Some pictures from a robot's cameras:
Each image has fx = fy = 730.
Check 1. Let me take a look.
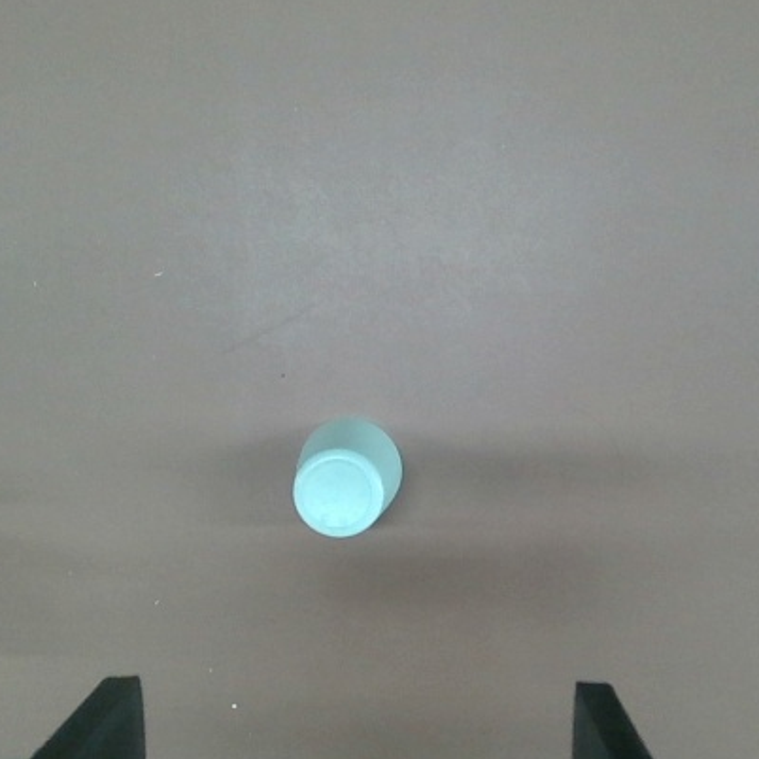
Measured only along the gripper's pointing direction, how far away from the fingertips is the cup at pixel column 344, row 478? About 0.285 m.
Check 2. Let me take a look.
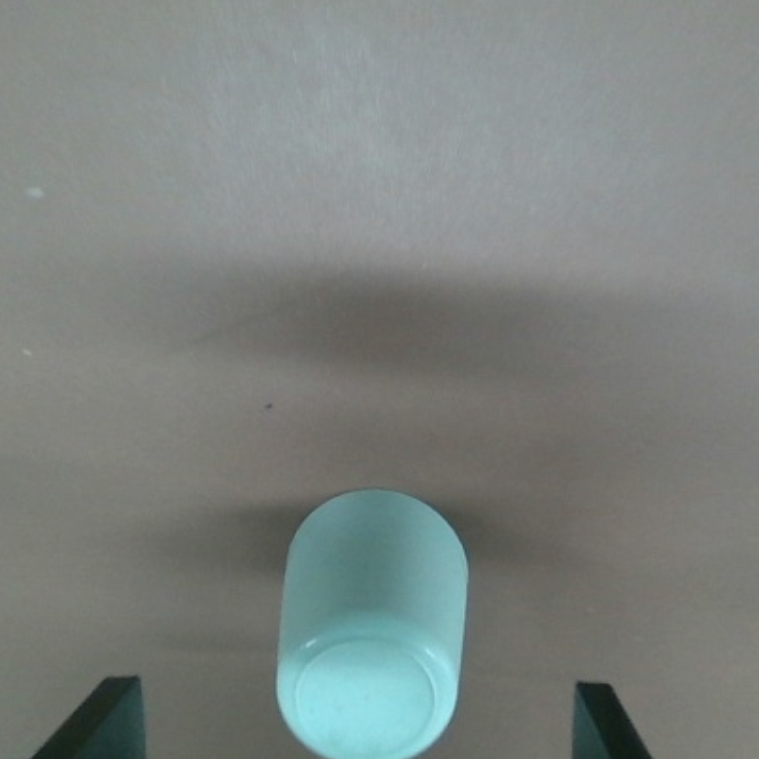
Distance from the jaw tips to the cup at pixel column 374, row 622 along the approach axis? About 0.054 m.
